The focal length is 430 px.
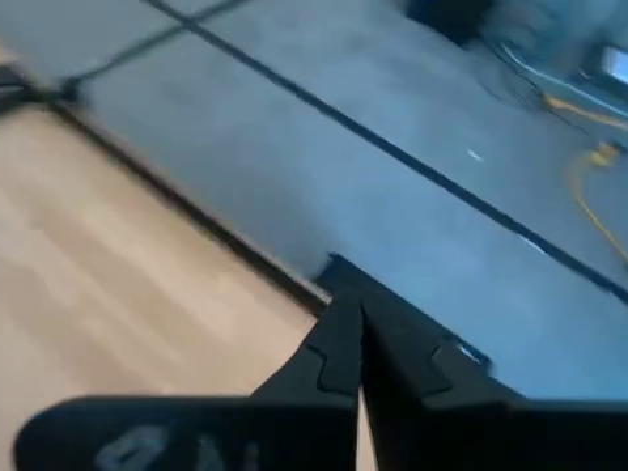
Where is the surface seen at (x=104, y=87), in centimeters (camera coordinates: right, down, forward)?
(-91.8, -65.0, 184.9)

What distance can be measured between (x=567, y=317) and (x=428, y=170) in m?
0.831

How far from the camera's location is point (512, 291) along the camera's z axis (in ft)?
5.497

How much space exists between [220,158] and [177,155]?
172 millimetres

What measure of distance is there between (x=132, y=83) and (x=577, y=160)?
7.241ft

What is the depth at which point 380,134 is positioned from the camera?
79.45 inches

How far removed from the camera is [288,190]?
173.9 cm

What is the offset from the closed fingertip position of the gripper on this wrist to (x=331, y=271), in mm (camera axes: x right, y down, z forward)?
(31, 66, 895)

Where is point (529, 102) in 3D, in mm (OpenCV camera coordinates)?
(1206, -744, 2354)

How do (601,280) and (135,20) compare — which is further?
(135,20)

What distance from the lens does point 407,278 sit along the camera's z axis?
1.626m

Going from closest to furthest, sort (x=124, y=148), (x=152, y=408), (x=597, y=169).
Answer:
1. (x=152, y=408)
2. (x=124, y=148)
3. (x=597, y=169)

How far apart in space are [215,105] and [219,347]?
159.8cm

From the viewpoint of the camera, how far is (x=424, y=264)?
5.489 ft

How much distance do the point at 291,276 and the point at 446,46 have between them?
2.416 meters

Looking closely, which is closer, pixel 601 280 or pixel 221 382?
pixel 221 382

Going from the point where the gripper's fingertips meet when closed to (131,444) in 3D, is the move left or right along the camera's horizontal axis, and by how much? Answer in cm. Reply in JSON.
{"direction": "left", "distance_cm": 2.7}

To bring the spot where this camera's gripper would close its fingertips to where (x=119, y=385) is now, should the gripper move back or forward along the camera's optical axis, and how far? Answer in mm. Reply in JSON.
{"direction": "forward", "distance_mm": 377}

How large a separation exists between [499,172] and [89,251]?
191.1cm

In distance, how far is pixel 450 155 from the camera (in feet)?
6.652

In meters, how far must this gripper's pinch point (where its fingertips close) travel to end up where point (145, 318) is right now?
0.483

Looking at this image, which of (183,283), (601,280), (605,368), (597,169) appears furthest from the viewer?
(597,169)

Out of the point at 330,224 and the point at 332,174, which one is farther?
the point at 332,174

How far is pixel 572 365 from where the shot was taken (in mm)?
1548

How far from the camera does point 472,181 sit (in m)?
1.962

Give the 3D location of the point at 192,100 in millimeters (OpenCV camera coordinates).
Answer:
(-544, -610, 1909)

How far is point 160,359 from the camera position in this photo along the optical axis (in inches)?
20.03
